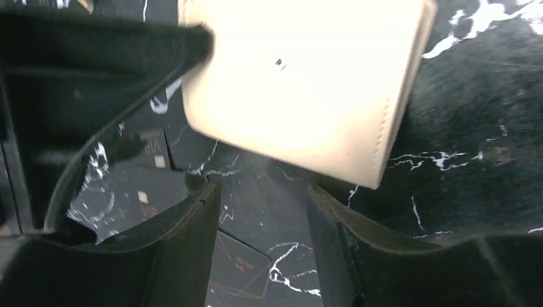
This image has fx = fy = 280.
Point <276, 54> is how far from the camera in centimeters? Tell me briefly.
12.5 cm, roughly.
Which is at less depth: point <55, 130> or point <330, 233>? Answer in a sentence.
That's point <330, 233>.
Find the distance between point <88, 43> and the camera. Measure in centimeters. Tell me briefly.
Depth: 11.1 cm.
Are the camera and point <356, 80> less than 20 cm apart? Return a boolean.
True
